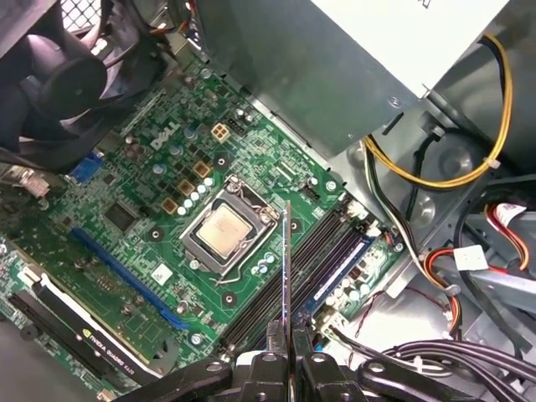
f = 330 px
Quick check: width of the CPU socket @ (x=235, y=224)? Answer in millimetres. Approximately 49 mm.
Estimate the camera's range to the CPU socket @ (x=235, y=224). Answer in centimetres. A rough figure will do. 25 cm, roughly.
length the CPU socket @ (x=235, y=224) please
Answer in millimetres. That's around 70 mm.
